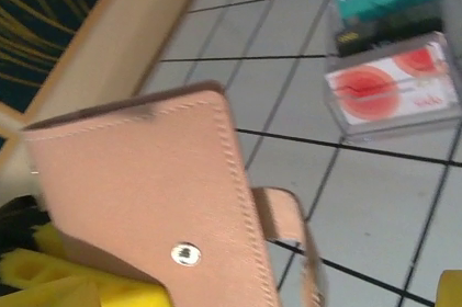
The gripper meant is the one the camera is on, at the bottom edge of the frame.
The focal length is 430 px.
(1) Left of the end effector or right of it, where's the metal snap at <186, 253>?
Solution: For the metal snap at <186, 253>, it's left.
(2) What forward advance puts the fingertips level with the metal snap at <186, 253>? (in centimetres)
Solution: Approximately 4.4 centimetres.
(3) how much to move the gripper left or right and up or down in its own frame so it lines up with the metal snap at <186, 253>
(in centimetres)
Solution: It's 2.5 centimetres to the left and 2.7 centimetres down.
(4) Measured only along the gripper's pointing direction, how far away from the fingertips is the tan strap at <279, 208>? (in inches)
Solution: Something like 2.1 inches.
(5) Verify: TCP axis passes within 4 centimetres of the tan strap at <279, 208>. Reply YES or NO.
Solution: YES
